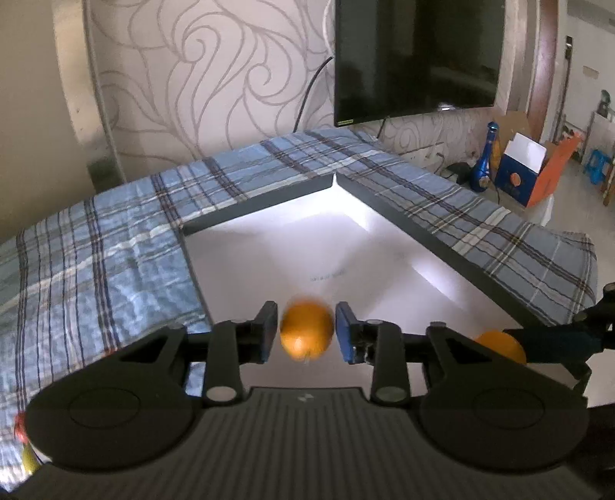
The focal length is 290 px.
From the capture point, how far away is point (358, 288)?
226 mm

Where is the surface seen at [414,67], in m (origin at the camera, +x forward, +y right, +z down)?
(0.618, 0.283, -0.459)

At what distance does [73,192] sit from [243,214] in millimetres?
363

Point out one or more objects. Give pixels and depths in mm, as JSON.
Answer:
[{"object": "black TV", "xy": [419, 57], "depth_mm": 606}, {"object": "orange-blue carton", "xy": [526, 172], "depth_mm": 951}, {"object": "plaid cloth", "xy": [115, 260], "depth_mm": 262}, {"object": "orange", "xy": [306, 330], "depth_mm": 130}, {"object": "blue bottle", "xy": [484, 162], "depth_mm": 1009}]

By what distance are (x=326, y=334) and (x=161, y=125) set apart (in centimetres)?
50.5

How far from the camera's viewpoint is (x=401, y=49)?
1.837 feet

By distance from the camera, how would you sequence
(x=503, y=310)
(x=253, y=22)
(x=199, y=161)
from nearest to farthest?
(x=503, y=310)
(x=199, y=161)
(x=253, y=22)

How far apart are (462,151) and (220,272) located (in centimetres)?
126.6

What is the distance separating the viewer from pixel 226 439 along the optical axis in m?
0.045

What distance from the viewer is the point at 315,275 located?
0.239 meters

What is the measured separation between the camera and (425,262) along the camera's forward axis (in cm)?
22.4

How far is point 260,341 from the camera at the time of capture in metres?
0.101

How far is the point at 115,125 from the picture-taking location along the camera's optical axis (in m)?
0.402

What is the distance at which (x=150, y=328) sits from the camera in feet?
0.657

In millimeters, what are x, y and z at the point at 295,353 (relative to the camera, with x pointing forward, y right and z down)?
(132, -5, 54)

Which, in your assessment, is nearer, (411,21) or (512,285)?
(512,285)

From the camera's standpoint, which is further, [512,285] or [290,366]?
[512,285]

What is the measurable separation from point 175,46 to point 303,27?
0.275m
